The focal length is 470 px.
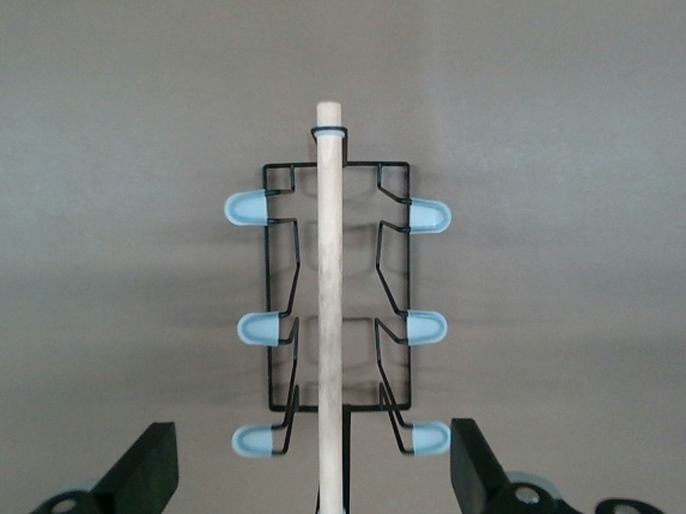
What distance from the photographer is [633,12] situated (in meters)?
0.402

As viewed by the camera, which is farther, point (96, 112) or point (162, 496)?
point (96, 112)

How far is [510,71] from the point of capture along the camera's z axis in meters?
0.408

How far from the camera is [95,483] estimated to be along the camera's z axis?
1.447 feet

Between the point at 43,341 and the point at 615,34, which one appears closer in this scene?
the point at 615,34

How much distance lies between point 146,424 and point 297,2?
412mm

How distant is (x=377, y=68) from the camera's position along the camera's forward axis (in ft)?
1.342

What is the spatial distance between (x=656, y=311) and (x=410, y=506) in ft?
0.966

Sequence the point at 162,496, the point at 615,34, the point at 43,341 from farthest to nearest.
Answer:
the point at 43,341
the point at 615,34
the point at 162,496

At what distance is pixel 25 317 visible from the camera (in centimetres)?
43.1

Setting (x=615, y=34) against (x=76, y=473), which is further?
(x=76, y=473)

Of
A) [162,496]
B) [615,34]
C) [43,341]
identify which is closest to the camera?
[162,496]

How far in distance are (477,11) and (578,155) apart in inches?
6.19

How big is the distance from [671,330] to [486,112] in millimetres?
264

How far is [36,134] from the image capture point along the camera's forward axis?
0.417 meters

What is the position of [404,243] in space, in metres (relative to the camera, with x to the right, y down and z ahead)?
(0.055, -0.013, 0.422)

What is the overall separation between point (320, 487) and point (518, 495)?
0.186 m

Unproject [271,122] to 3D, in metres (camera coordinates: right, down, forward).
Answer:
(-0.064, -0.121, 0.414)

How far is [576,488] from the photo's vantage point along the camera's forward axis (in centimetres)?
43.8

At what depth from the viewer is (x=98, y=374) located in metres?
0.435

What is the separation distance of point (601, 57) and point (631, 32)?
0.109 ft

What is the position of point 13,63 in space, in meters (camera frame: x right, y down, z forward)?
(-0.295, -0.173, 0.412)

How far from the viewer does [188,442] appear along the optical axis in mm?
439
